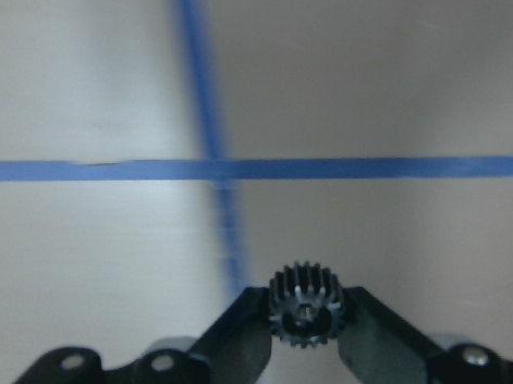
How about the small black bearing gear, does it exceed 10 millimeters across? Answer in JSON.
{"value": true}
